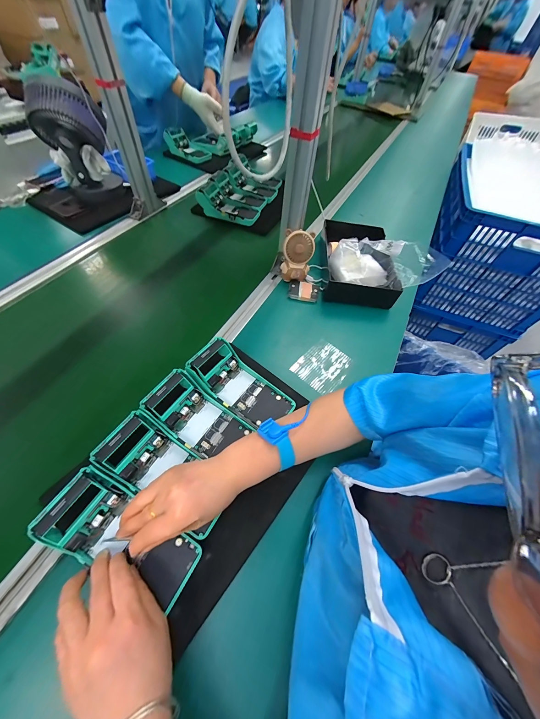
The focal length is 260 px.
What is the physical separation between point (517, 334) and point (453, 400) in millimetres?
1030

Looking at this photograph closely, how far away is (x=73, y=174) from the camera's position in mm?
690

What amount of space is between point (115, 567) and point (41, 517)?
9.5cm

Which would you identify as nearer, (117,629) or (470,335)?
(117,629)

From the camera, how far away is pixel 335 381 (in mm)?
470

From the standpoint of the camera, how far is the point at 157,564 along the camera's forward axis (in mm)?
292

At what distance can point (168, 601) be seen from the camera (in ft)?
0.909

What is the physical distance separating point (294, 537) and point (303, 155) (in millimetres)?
634

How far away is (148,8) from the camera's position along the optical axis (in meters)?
0.813

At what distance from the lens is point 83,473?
0.298m

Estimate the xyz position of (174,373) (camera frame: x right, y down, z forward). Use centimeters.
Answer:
(-13.8, 2.1, 37.6)

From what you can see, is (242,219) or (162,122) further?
(162,122)

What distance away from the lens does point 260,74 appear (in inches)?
64.06

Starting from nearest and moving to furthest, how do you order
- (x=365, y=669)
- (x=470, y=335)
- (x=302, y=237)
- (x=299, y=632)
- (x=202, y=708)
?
1. (x=365, y=669)
2. (x=299, y=632)
3. (x=202, y=708)
4. (x=302, y=237)
5. (x=470, y=335)

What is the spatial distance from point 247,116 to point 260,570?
2.600 meters

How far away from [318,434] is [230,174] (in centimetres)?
84.3

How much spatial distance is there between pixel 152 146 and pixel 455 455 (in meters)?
1.449

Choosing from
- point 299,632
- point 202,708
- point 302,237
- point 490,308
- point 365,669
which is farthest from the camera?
point 490,308

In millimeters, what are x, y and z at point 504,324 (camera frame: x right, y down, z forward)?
(853, -128, 940)

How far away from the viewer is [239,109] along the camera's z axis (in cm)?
192.8

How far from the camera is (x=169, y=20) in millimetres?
848

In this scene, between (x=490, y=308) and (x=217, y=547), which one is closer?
(x=217, y=547)

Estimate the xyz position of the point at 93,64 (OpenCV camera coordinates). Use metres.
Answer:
(-0.355, -0.595, 0.520)
